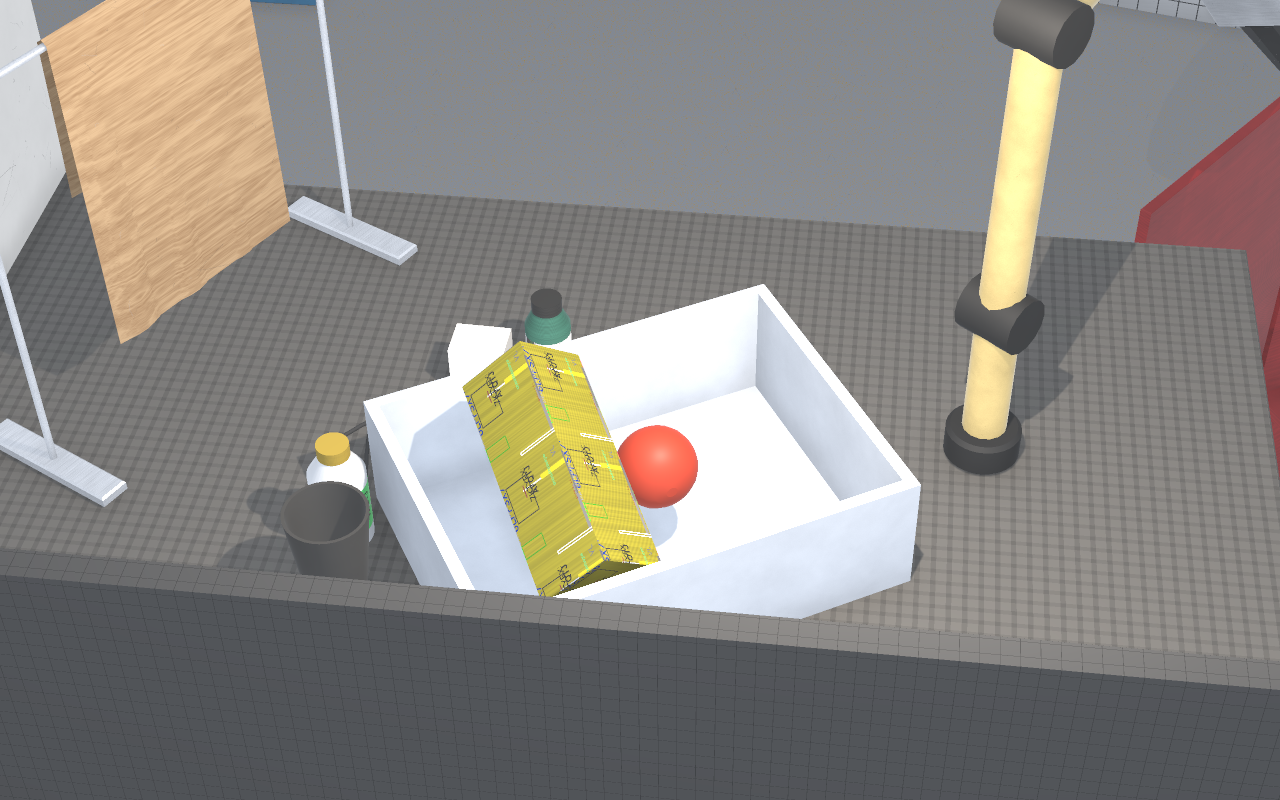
Before the grasp: does the box at pixel (x=558, y=469) fit within a 0.6 ft grip aperture?
(A) Yes
(B) No
=> A
